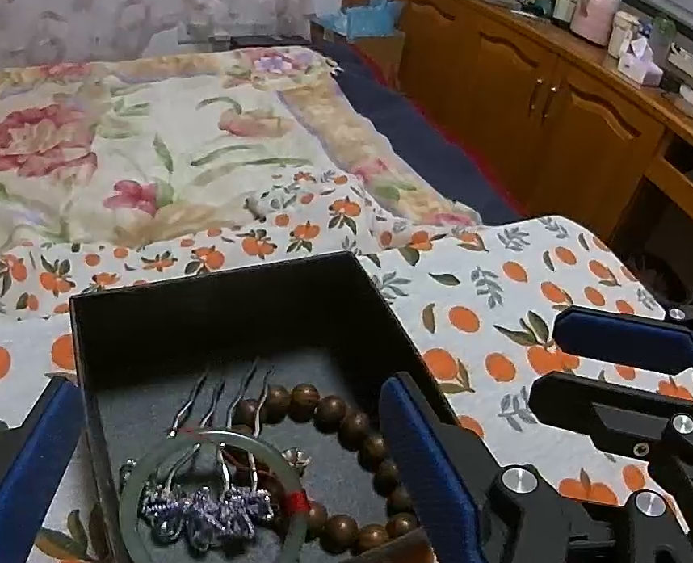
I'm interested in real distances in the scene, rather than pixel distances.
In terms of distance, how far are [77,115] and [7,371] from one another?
867mm

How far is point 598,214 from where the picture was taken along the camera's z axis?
1303mm

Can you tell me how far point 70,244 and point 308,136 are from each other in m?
0.538

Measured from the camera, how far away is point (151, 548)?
0.163m

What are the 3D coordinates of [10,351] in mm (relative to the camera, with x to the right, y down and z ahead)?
(-164, 38, 205)

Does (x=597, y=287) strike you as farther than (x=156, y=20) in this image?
No

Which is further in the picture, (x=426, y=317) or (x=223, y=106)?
(x=223, y=106)

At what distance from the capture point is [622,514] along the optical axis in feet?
0.249

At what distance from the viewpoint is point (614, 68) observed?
121.9 cm

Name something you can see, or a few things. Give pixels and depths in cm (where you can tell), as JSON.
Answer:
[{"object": "jade bangle", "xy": [213, 516]}, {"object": "black box", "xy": [217, 302], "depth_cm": 21.0}]

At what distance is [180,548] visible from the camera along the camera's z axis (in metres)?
0.166

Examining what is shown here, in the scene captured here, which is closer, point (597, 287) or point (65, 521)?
point (65, 521)

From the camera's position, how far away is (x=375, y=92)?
3.886ft

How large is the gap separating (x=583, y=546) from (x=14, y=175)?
899 millimetres

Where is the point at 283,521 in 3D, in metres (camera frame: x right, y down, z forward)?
(-0.020, 0.093, 0.177)

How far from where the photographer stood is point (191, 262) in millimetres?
619

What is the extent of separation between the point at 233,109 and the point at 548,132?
3.075 ft

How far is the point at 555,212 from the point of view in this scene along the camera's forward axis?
1.432 m
